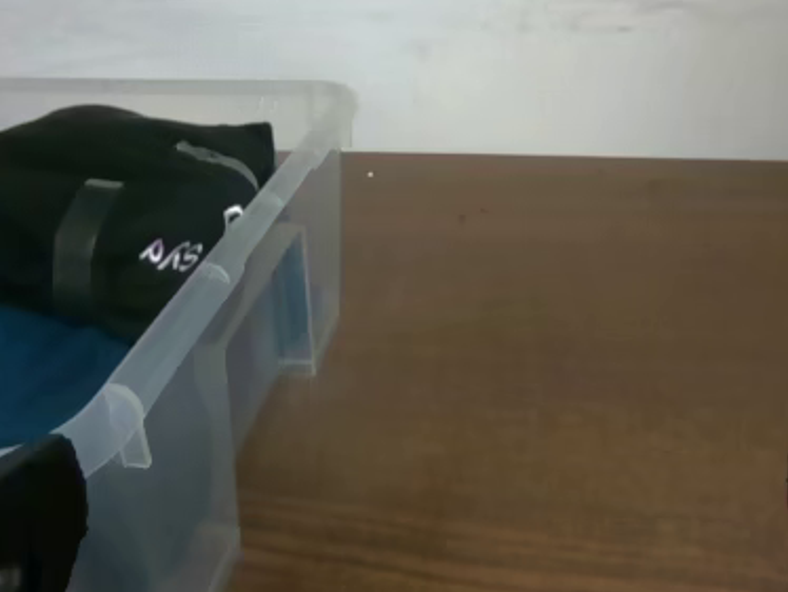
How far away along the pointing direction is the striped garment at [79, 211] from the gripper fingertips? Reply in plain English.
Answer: Depth-wise, along the approach, the striped garment at [79, 211] lies in front of the fingers by 13.9 centimeters.
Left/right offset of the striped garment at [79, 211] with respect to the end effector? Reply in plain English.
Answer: The lateral move that lines the hand up with the striped garment at [79, 211] is 11.2 centimeters to the left.
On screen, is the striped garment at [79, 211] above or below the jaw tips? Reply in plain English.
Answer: The striped garment at [79, 211] appears above the jaw tips in the photo.
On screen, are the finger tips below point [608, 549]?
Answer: No.
